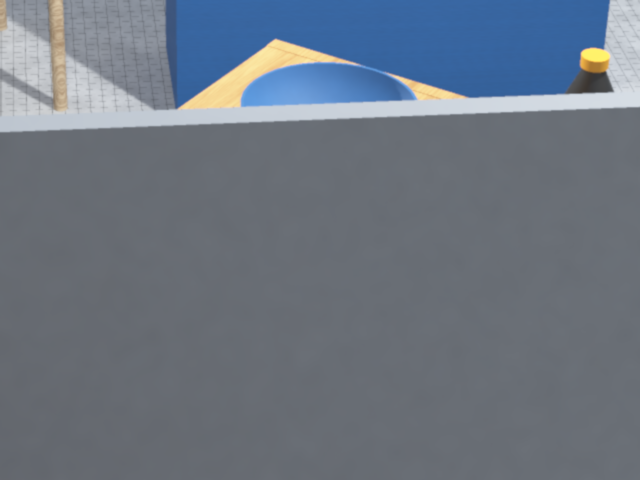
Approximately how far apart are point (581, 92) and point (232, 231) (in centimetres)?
89.7

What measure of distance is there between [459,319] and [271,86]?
0.588 m

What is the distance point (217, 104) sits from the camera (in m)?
1.871

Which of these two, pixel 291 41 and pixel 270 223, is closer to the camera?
pixel 270 223

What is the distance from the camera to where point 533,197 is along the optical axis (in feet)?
4.174

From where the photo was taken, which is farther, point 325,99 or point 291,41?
point 291,41

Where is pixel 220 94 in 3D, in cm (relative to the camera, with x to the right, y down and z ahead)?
(-9.6, -14.1, 188.8)

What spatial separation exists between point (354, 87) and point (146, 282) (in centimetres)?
64.3

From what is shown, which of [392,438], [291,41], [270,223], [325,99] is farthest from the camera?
[291,41]

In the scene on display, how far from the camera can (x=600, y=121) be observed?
1.248 m

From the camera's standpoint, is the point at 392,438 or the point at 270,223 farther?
the point at 392,438

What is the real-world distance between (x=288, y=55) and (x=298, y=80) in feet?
0.327

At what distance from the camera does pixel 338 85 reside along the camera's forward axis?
73.70 inches

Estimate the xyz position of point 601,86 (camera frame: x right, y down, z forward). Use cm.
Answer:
(29.8, -16.3, 207.0)

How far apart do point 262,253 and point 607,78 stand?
0.897m

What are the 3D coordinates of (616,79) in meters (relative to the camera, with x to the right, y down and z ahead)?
(0.611, -0.331, 4.023)

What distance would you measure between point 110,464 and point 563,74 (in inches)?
104.00

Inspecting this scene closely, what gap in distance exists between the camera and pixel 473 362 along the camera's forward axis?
133.9 cm

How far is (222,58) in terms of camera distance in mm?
3743

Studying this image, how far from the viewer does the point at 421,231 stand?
4.182 ft

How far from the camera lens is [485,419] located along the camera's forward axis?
4.486 feet

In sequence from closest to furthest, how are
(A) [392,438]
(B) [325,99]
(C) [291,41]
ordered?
(A) [392,438] < (B) [325,99] < (C) [291,41]

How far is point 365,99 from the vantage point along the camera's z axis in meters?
1.861
